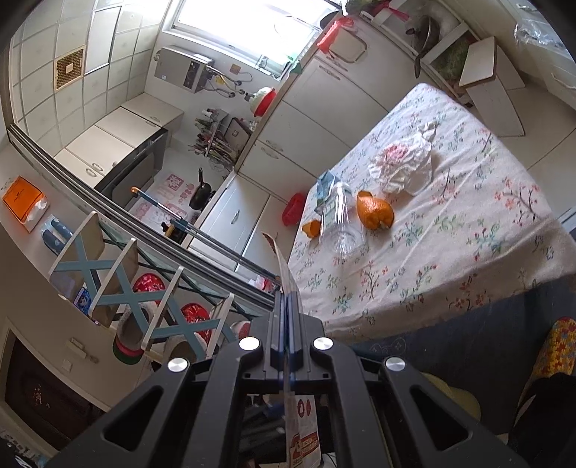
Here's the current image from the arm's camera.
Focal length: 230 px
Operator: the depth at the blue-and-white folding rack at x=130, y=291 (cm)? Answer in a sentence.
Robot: Relative to the camera, the blue-and-white folding rack at x=130, y=291 sits at a depth of 45.9 cm.
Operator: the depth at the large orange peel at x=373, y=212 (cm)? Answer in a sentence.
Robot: Relative to the camera, the large orange peel at x=373, y=212 sits at a depth of 30.1 cm.
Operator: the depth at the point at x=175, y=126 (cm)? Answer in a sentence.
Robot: Relative to the camera, the point at x=175, y=126 sits at a depth of 203.1 cm.
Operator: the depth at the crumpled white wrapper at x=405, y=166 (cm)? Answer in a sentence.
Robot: Relative to the camera, the crumpled white wrapper at x=405, y=166 sits at a depth of 28.7 cm.
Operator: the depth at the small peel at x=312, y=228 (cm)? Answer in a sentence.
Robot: Relative to the camera, the small peel at x=312, y=228 sits at a depth of 49.9 cm.
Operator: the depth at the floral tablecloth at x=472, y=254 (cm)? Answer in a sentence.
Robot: Relative to the camera, the floral tablecloth at x=472, y=254 sits at a depth of 15.0 cm.
